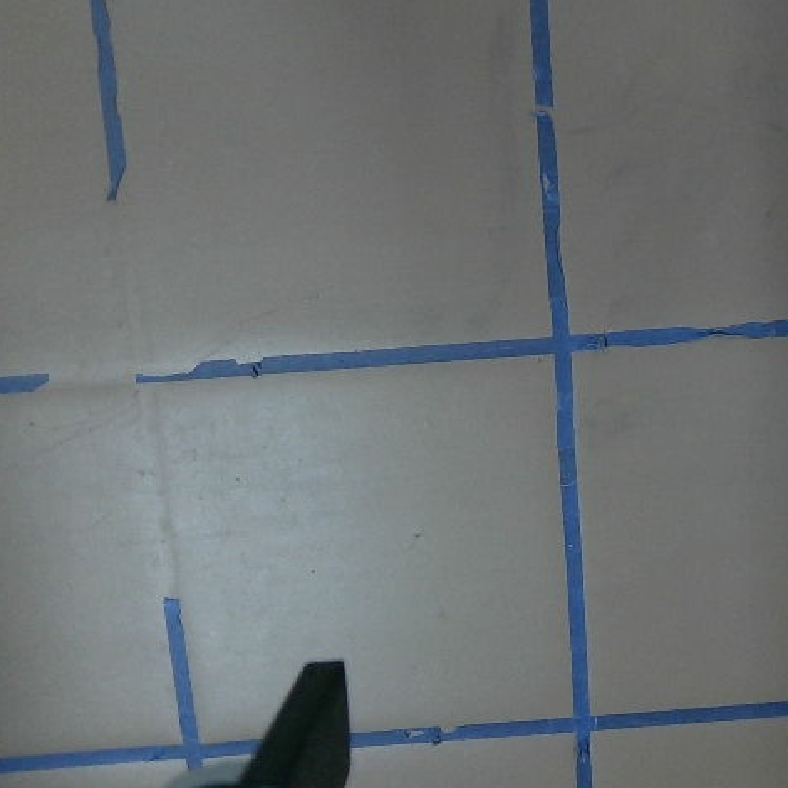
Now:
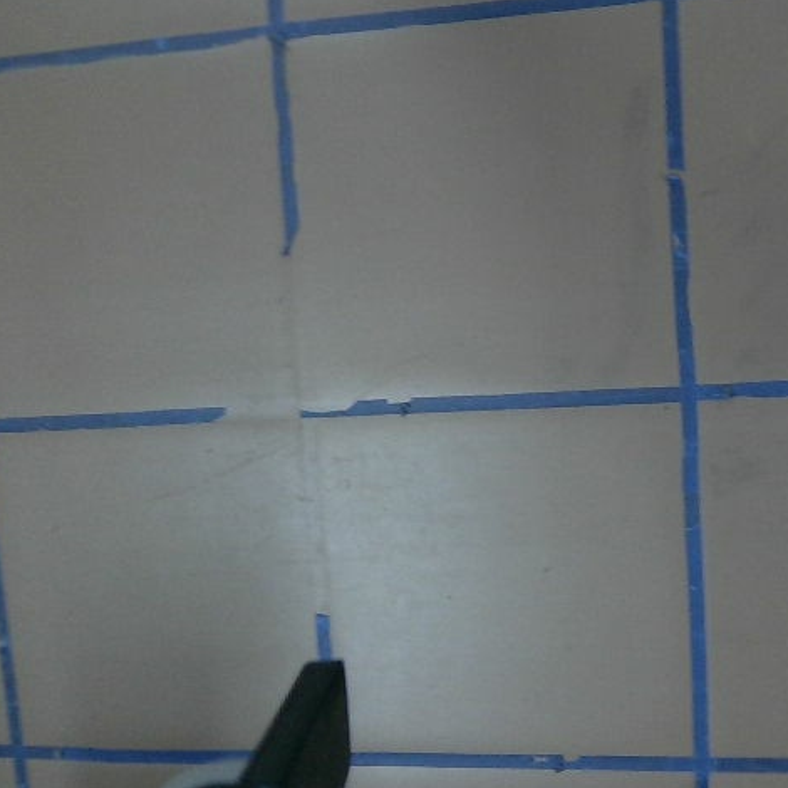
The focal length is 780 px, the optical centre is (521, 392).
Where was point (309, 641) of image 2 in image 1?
[156, 628]
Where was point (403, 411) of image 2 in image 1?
[254, 372]
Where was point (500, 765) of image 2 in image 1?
[376, 744]
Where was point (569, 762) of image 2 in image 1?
[446, 733]
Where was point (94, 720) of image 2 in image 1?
out of view
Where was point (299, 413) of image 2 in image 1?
[135, 377]
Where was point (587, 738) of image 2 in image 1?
[466, 708]
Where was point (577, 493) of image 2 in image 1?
[448, 454]
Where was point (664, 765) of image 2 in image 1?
[547, 729]
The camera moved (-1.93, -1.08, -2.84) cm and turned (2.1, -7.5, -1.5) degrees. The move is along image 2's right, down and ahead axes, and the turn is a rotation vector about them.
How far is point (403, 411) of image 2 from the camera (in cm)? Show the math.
In image 1: (254, 372)
Lens distortion: small
Corrected for the turn = (254, 372) rotated by (-2.1, 7.5, 1.5) degrees = (364, 395)
Parallax in x = 364 − 403 = -39 px
Pixels from centre = 364 − 521 = -157 px
Depth = (focal length × move right − pixels from centre × move ahead) ÷ parallax = (780 × (-1.93) − (-157) × (-2.84)) ÷ (-39) = (-1505.4 − 445.88) ÷ (-39) = -1951.28 ÷ (-39) = 50.0 cm
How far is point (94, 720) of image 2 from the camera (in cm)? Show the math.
In image 1: out of view, so can't triangulate
Depth by eye ≈ 55.2 cm
